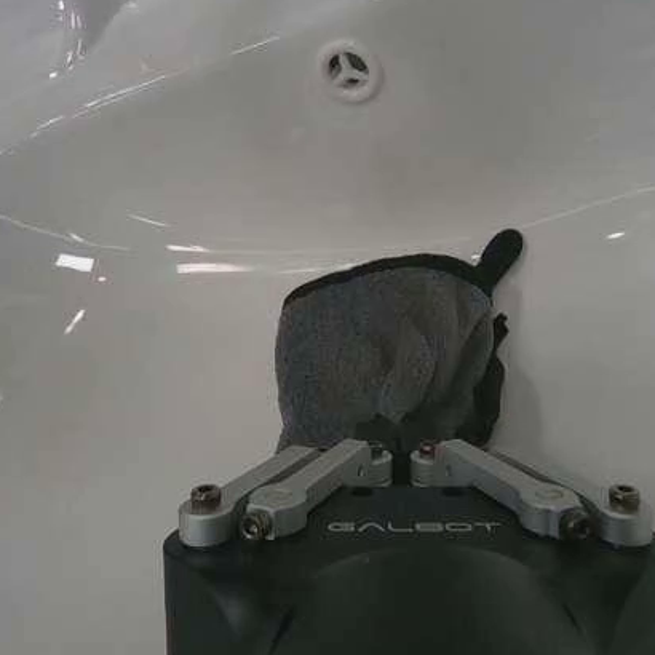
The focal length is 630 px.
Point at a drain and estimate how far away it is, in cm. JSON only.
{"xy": [349, 69], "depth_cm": 26.6}
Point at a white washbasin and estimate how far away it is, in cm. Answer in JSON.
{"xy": [125, 160], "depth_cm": 34.2}
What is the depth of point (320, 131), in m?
0.29
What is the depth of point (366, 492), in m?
0.14
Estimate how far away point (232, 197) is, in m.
0.33
